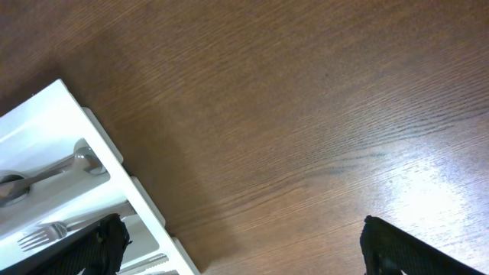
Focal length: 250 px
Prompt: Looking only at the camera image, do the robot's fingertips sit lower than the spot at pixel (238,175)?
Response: Yes.

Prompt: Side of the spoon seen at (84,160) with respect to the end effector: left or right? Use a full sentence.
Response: To grasp the spoon seen at (84,160), the jaws have to slide left.

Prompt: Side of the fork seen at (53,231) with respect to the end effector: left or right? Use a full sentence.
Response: To grasp the fork seen at (53,231), the jaws have to slide left.

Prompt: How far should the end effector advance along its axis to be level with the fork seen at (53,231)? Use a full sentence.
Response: Ignoring sideways offset, the fork seen at (53,231) is ahead of the fingertips along the tool axis by 18.1 cm.

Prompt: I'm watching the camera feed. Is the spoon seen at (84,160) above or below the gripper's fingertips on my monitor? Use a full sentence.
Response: The spoon seen at (84,160) appears above the gripper's fingertips in the picture.

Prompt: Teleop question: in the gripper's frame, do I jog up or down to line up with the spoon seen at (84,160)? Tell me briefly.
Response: Move the gripper down.

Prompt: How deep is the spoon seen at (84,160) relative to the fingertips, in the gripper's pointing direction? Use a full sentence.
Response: The remaining forward travel before the fingers are even with the spoon seen at (84,160) is 20.6 cm.

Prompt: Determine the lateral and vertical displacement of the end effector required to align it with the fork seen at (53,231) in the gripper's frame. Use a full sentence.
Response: It's 26.3 cm left and 19.1 cm down in the gripper's frame.

